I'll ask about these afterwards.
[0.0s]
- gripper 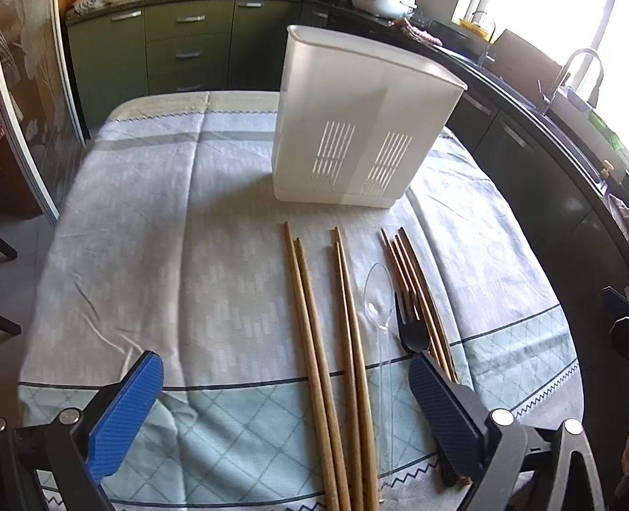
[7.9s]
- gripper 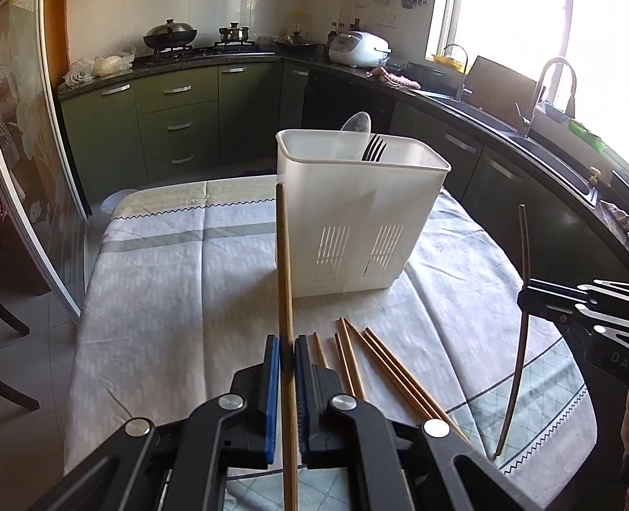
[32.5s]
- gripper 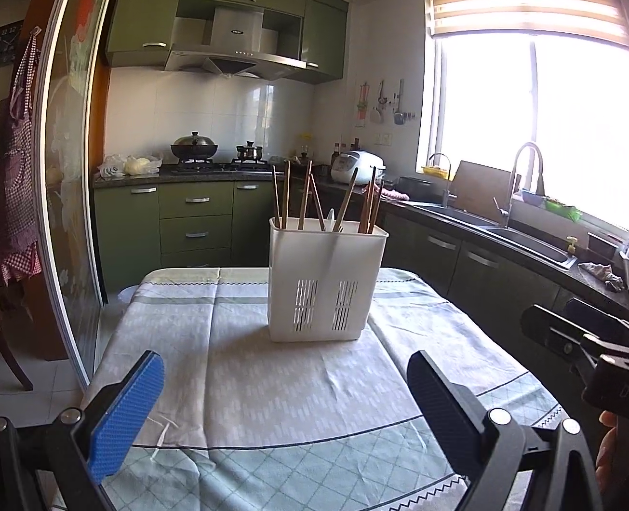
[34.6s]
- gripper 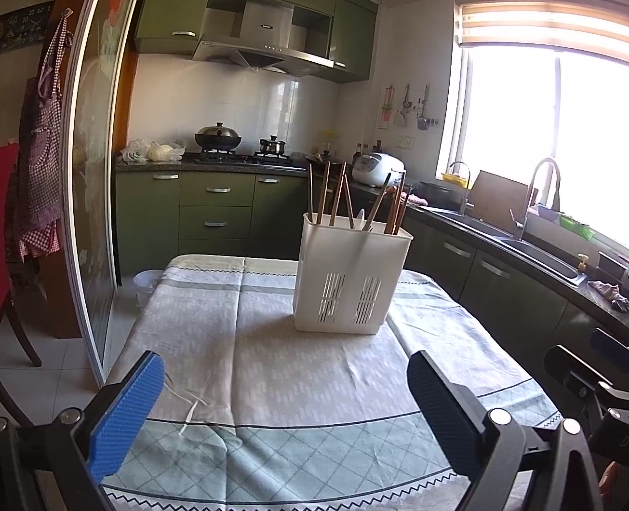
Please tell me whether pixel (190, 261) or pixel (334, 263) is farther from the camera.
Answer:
The more distant is pixel (190, 261).
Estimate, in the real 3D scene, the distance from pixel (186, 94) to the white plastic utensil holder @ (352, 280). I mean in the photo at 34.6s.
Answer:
They're about 2.150 m apart.
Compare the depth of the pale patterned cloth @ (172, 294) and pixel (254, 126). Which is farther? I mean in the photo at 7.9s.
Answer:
It would be pixel (254, 126).
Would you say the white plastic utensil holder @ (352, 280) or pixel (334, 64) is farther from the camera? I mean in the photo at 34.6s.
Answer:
Pixel (334, 64) is farther.
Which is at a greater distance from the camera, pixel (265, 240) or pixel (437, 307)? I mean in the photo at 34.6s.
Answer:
I think pixel (265, 240).
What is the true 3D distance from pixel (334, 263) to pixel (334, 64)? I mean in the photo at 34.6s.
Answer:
It comes to 2.049 m.
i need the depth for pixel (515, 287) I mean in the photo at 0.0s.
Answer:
Pixel (515, 287) sits about 0.305 m away.
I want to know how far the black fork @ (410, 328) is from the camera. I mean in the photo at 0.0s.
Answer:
Estimated at 0.231 m.
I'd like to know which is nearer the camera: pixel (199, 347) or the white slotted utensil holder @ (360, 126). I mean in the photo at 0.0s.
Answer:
Looks like pixel (199, 347).
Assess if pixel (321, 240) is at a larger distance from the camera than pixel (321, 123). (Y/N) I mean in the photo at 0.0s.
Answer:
Y
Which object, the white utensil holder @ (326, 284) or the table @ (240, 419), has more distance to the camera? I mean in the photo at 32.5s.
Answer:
The white utensil holder, I'd say.
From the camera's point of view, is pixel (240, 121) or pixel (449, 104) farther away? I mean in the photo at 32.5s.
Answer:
pixel (240, 121)
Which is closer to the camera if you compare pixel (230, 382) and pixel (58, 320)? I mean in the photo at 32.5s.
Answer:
Pixel (230, 382), it seems.
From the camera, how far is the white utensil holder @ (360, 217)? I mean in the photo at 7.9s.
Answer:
Somewhere near 0.245 m.
